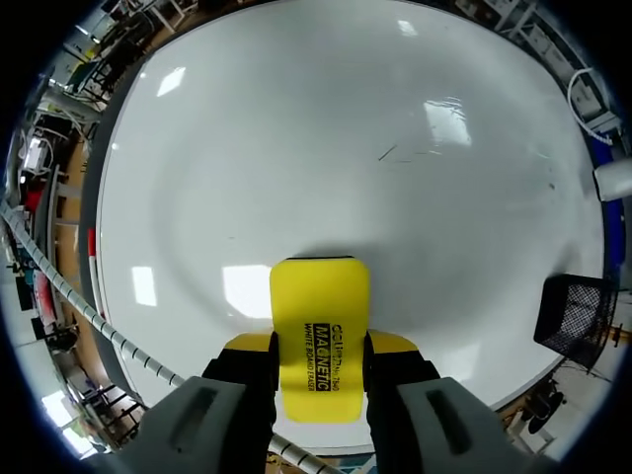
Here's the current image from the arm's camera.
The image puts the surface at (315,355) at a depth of 9 centimetres.
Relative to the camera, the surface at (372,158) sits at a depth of 13 centimetres.
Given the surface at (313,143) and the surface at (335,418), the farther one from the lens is the surface at (313,143).
